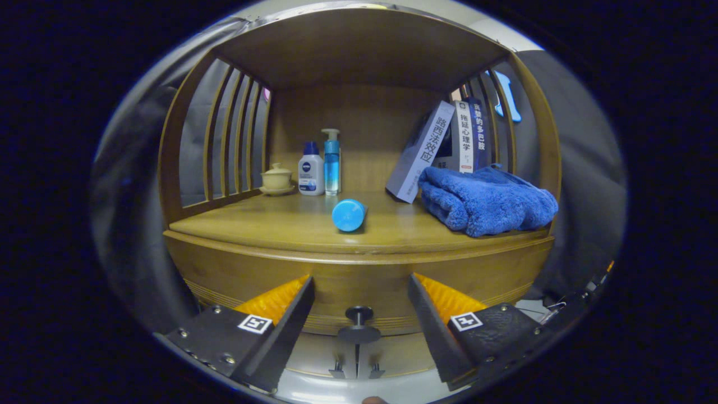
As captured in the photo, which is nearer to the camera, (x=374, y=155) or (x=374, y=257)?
(x=374, y=257)

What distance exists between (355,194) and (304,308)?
1.157 feet

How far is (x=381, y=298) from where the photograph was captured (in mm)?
148

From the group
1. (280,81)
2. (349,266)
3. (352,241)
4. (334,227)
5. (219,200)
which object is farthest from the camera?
(280,81)

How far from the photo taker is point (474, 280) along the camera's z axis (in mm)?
149

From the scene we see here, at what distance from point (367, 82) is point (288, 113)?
0.252 metres

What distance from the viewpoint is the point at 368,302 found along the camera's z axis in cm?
14.8

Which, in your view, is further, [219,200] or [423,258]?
[219,200]

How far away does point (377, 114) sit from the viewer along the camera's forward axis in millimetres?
447

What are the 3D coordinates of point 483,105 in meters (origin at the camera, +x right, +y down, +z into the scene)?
(0.257, -0.256, 0.268)

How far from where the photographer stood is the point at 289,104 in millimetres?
426

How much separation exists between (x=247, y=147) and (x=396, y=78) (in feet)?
1.438

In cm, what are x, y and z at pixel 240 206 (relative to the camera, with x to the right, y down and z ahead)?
(-22.3, -0.6, 28.0)

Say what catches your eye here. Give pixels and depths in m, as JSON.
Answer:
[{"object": "towel", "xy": [487, 201], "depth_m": 0.151}, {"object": "dark knob", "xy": [359, 315], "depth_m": 0.140}]

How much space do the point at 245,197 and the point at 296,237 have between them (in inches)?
11.27

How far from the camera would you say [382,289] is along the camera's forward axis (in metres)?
0.146

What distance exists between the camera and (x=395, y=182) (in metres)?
0.395

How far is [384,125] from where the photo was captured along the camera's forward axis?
1.494 feet
